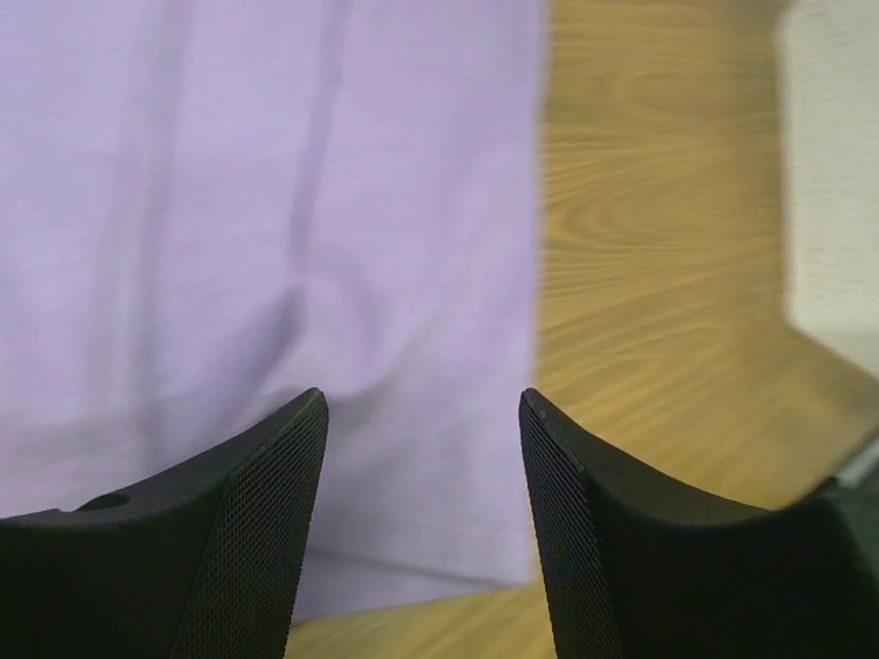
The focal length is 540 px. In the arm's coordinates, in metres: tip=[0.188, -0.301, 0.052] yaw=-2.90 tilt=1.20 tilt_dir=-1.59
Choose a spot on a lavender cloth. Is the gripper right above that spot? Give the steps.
Lavender cloth: pixel (267, 199)
Going straight down, the gripper lands at: (362, 415)
Offset right in the image ≈ -0.037 m
Offset up in the image ≈ 0.068 m
Image right, in the arm's axes = (cos(yaw), sin(yaw)) = (cos(-2.90), sin(-2.90)) = (-0.971, -0.239)
Image up, in the arm's axes = (-sin(yaw), cos(yaw)) = (0.239, -0.971)
Move = offset right × image right + offset up × image up = -0.037 × (-0.971, -0.239) + 0.068 × (0.239, -0.971) = (0.052, -0.057) m
New position = tip + move = (0.188, -0.301) + (0.052, -0.057) = (0.240, -0.358) m
Length of the move = √(0.052² + (-0.057)²) = 0.077 m
Lined up (within 0.02 m)? 0.077 ≥ 0.02, so no
